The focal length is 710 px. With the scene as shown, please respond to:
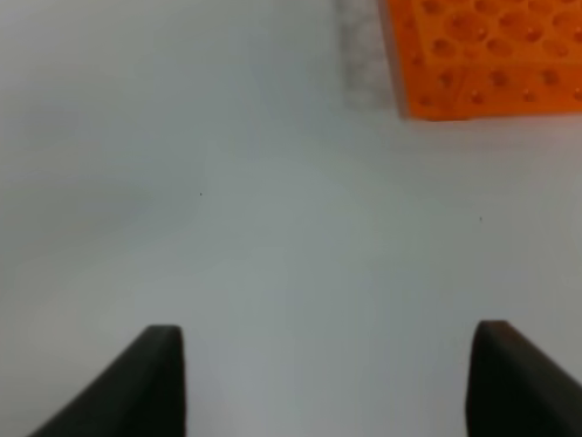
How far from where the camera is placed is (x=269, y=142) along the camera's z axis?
487 millimetres

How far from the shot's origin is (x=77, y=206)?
449 mm

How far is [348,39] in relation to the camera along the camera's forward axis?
0.545m

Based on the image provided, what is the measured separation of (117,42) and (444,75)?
0.237 meters

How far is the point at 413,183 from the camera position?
47.8 cm

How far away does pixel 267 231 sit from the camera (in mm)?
449

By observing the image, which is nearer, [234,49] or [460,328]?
[460,328]

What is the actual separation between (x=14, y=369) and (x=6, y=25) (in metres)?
0.264

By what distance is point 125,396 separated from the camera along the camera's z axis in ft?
0.318

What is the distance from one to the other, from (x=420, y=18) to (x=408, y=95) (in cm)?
5.5

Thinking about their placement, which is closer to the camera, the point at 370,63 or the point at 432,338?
the point at 432,338

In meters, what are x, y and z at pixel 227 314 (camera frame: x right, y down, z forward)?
(-0.037, 0.056, 0.417)

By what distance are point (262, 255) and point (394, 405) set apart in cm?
11.8

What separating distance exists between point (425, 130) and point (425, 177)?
0.041 metres

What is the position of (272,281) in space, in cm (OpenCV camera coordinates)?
(-1.1, 3.8, 43.1)

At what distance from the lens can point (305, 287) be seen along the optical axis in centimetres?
43.0

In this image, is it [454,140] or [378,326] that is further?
[454,140]

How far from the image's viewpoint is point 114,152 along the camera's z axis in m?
0.472

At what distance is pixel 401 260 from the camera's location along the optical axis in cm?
44.5

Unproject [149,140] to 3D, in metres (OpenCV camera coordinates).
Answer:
(-0.095, -0.053, 0.480)
